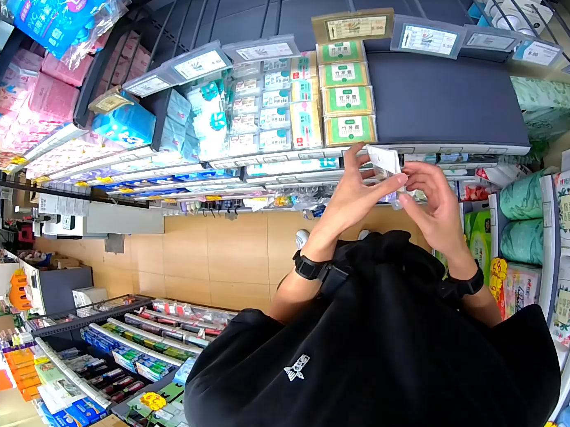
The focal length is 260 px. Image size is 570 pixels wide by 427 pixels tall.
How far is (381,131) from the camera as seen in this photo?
54.1cm

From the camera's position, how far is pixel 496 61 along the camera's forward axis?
44.5 cm

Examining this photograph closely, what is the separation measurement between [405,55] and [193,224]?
1.75 metres

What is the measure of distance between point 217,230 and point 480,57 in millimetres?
1798

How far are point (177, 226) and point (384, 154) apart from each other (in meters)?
1.84

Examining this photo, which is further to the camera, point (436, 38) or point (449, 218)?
point (449, 218)

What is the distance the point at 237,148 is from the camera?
617 millimetres

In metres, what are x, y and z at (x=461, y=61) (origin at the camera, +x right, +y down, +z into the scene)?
(0.486, -0.432, 0.487)

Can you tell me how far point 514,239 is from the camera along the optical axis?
550 millimetres

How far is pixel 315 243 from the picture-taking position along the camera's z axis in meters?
0.38

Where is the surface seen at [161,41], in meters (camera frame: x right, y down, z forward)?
(-0.319, -0.423, 0.471)

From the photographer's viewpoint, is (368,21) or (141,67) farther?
(141,67)

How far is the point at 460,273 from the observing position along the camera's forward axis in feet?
1.04

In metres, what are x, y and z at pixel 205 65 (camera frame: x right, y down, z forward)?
(-0.099, -0.176, 0.256)

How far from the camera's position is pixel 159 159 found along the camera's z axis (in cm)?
63.7

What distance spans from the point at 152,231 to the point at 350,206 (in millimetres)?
2053

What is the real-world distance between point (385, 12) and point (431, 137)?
451 mm

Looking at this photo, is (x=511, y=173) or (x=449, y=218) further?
(x=511, y=173)

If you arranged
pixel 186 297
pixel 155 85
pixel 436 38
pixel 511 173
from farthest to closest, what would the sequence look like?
1. pixel 186 297
2. pixel 511 173
3. pixel 155 85
4. pixel 436 38

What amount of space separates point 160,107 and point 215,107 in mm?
145

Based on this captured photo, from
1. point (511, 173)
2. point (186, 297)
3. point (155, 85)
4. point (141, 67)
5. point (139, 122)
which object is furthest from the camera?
point (186, 297)

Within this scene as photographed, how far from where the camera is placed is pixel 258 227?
1765 millimetres

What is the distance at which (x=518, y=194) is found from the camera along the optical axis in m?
0.54
